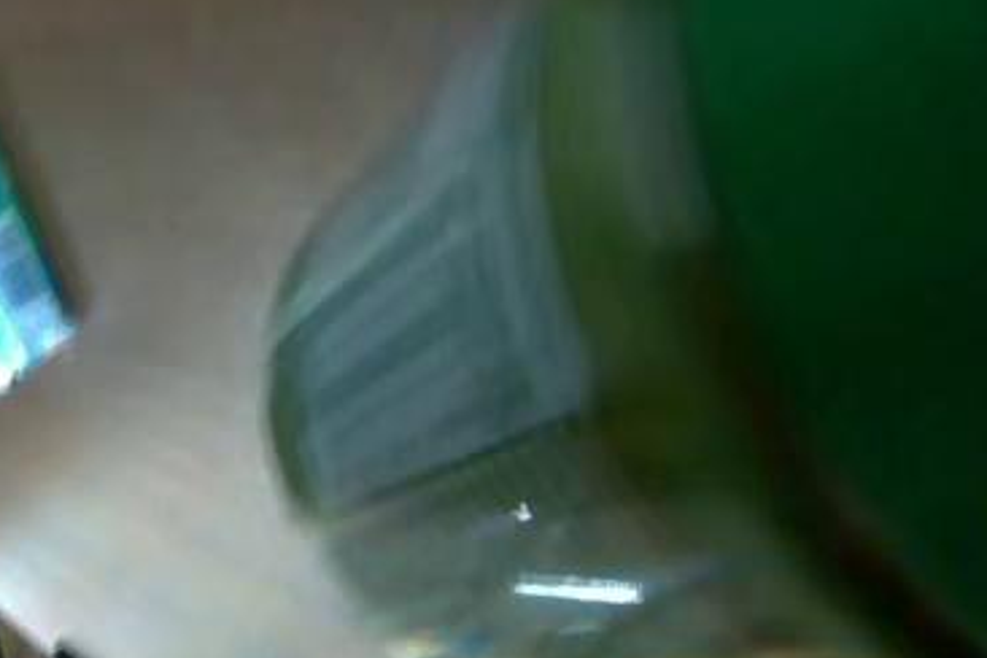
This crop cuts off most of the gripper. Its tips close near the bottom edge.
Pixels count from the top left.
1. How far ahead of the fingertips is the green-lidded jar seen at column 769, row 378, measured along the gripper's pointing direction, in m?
0.017 metres
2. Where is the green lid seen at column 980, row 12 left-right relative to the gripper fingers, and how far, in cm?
right: 5.2 centimetres
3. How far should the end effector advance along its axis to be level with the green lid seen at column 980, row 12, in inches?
0.4 inches
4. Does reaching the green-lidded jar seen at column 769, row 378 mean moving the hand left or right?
right
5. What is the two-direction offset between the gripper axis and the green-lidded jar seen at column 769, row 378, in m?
right: 0.042 metres, then up: 0.025 metres
